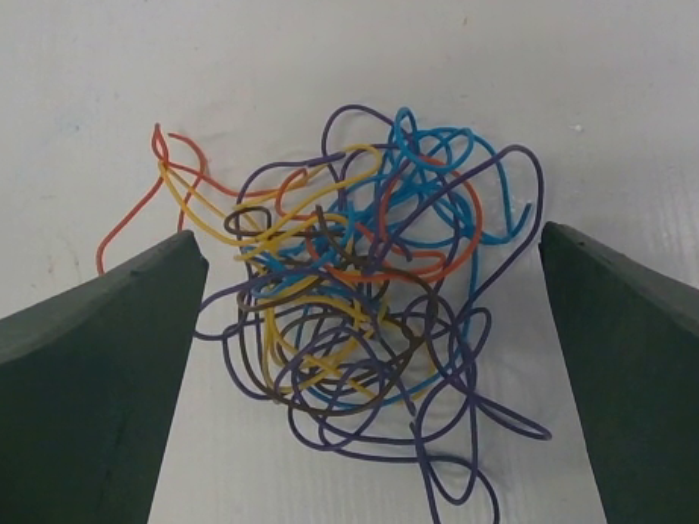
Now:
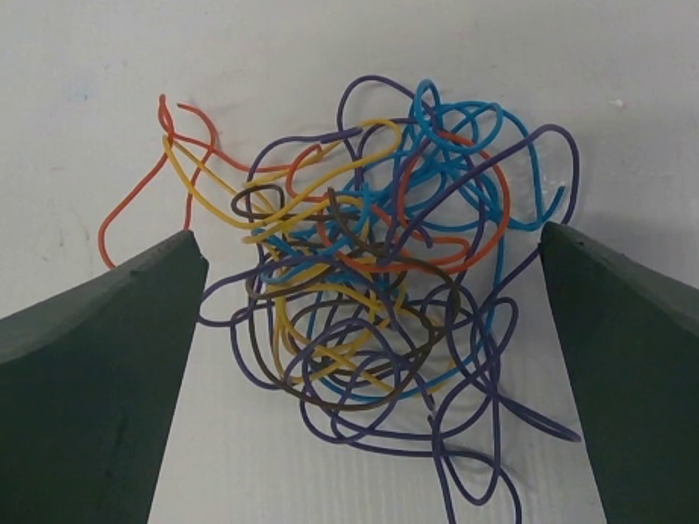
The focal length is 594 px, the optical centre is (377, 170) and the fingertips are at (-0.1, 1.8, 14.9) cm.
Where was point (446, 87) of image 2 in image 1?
[422, 115]
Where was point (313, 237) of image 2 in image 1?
[299, 255]
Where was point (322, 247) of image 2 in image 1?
[309, 262]
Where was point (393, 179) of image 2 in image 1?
[374, 200]
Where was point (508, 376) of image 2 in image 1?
[483, 382]
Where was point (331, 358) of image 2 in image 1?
[318, 367]
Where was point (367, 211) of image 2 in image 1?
[352, 228]
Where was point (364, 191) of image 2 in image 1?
[348, 211]
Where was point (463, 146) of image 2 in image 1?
[438, 166]
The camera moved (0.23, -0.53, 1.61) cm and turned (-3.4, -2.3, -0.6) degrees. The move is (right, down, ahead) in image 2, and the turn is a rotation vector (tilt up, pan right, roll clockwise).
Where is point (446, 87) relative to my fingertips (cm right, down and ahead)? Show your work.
Match in image 1: (422, 115)
Lens distortion: small
Without the rotation = (422, 115) rotated by (3.4, 2.3, 0.6) degrees = (447, 80)
Disparity in y = 80 - 87 = -7 px, too small to triangulate
Depth by eye: about 21.3 cm
Right of the camera = (x - centre x) * depth / focal length = (446 - 377) * 21.3 / 594 = 2.5 cm
Down from the camera = (y - centre y) * depth / focal length = (87 - 170) * 21.3 / 594 = -3.0 cm
Offset = (right, down, depth) - fingertips = (2.5, -3.0, 21.3) - (-0.1, 1.8, 14.9) = (2.6, -4.8, 6.4) cm
Between the fingers? no
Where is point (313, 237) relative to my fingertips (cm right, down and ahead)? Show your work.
Match in image 1: (299, 255)
Lens distortion: small
Without the rotation = (299, 255) rotated by (3.4, 2.3, 0.6) degrees = (323, 218)
Disparity in y = 218 - 237 = -19 px
Pixels from centre = 218 - 170 = 48 px
Depth = (focal length * move down - pixels from centre * move ahead) / disparity = (594 * (-0.53) - 48 * 1.61) / (-19) = (-314.82 - 77.28) / (-19) = -392.1 / (-19) = 20.6 cm
Right of the camera = (x - centre x) * depth / focal length = (313 - 377) * 20.6 / 594 = -2.2 cm
Down from the camera = (y - centre y) * depth / focal length = (237 - 170) * 20.6 / 594 = 2.3 cm
Offset = (right, down, depth) - fingertips = (-2.2, 2.3, 20.6) - (-0.1, 1.8, 14.9) = (-2.1, 0.5, 5.7) cm
Between the fingers? no
